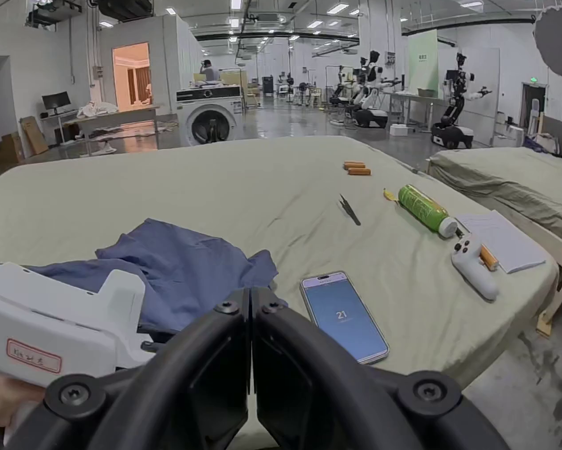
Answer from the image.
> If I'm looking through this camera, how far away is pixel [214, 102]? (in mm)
Maybe 1944 millimeters.
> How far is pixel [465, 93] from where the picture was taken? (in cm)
301.2 centimeters or so.
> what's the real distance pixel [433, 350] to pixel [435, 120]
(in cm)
Best guess: 553.9 centimeters.
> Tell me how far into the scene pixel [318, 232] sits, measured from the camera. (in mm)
I'd estimate 488 millimeters.
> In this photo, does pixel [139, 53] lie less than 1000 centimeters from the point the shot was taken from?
yep
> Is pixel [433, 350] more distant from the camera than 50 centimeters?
nope
